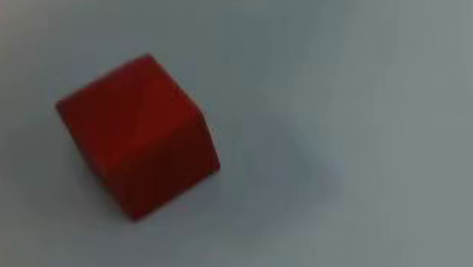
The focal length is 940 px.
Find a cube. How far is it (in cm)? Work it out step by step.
Location: (139, 135)
Edges: (106, 74), (178, 194)
Size in pixels = √((178 − 106)² + (194 − 74)²) = 140 px
Physical size ≈ 6.6 cm
Depth = focal length × physical size / size in pixels = 940 × 6.6 / 140 = 44.3 cm
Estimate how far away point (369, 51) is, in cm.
50.4
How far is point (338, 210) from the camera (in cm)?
44.7
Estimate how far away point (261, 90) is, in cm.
49.3
